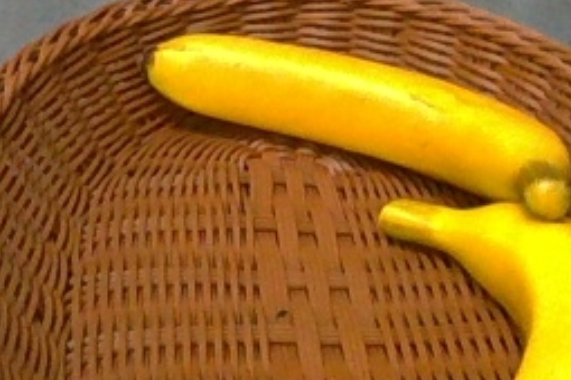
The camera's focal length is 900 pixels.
The longest visible dimension of the yellow banana at 415,119 is 7 inches.
The z-distance from the camera to the yellow banana at 415,119 is 14 inches.
